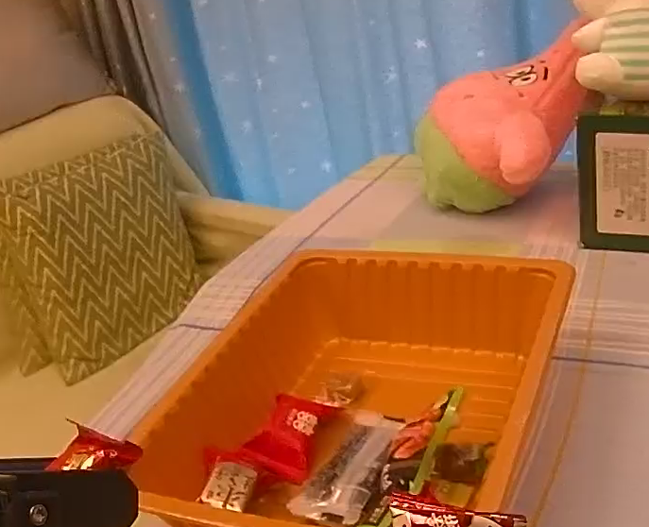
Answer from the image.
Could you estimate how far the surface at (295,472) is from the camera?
approximately 41.3 centimeters
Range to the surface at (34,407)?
approximately 120.4 centimeters
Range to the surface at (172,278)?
approximately 138.7 centimeters
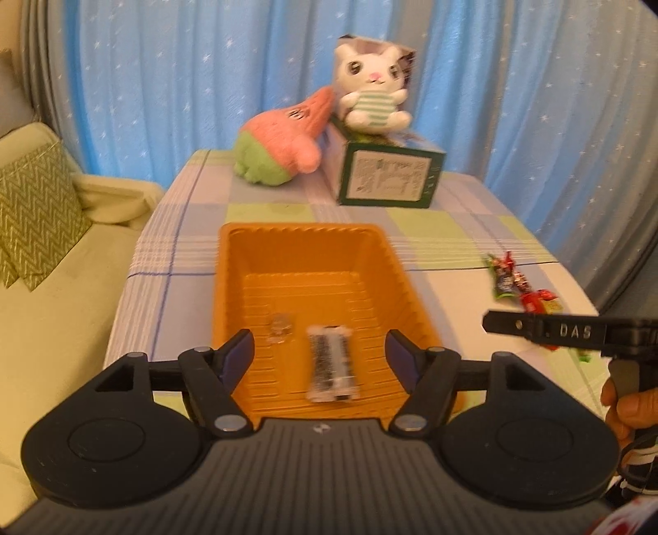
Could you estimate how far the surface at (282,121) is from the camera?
approximately 54.3 centimeters
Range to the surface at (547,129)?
approximately 70.5 centimeters
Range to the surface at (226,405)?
approximately 6.6 centimeters
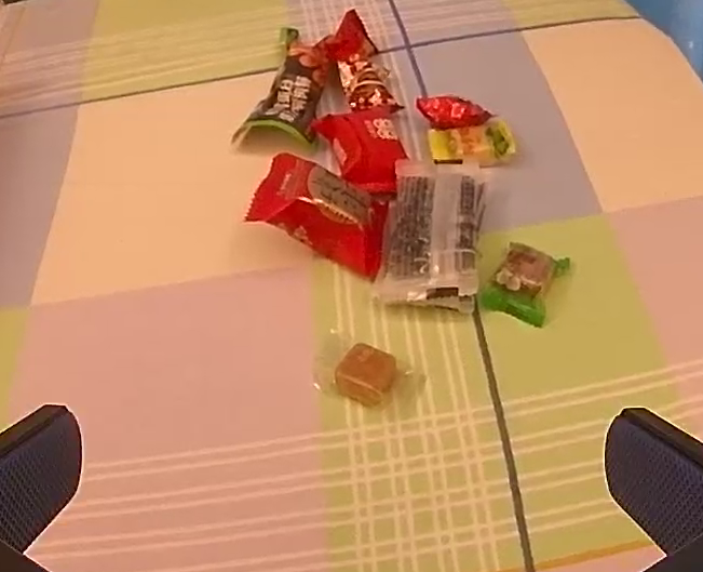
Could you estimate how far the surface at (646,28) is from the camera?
approximately 50.4 centimeters
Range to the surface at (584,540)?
approximately 28.6 centimeters
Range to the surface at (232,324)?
approximately 37.5 centimeters
